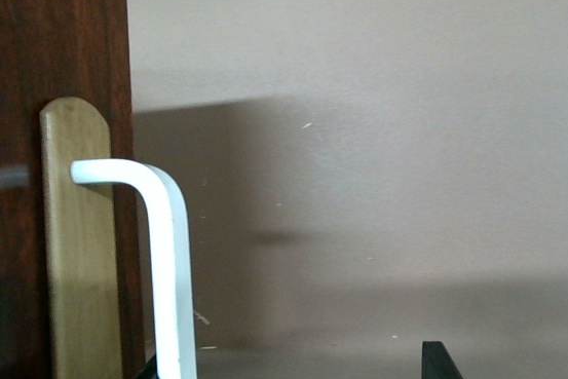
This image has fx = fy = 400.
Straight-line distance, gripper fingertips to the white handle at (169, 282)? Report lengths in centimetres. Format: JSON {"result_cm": 6.9}
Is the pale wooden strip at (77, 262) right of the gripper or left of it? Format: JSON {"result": "left"}
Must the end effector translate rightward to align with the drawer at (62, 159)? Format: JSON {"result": false}
